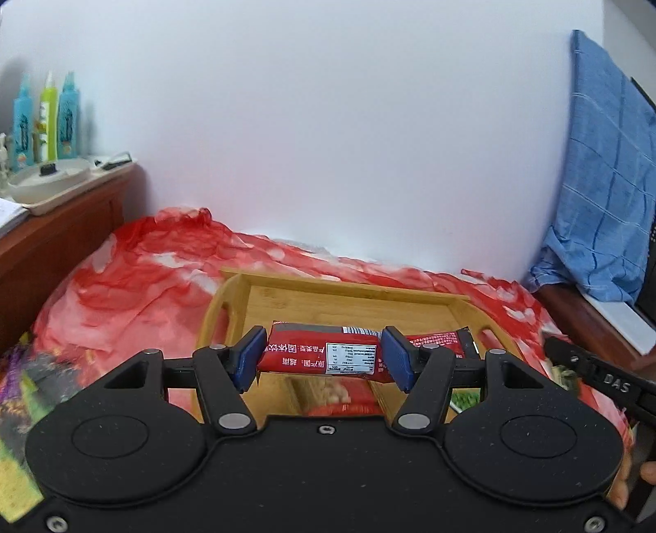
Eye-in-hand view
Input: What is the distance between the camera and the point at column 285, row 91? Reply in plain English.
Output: Approximately 50.1 centimeters.
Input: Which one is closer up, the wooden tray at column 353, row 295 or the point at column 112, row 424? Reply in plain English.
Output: The point at column 112, row 424, I think.
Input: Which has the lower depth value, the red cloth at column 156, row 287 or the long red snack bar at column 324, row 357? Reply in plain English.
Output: The long red snack bar, I think.
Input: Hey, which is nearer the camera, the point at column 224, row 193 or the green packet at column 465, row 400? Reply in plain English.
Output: Should be the green packet at column 465, row 400.
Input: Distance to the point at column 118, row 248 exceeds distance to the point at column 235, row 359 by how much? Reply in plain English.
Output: By about 34.1 centimeters.
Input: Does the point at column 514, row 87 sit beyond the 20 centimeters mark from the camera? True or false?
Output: true
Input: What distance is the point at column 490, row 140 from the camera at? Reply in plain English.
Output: The camera is 53.7 centimeters from the point at column 490, row 140.
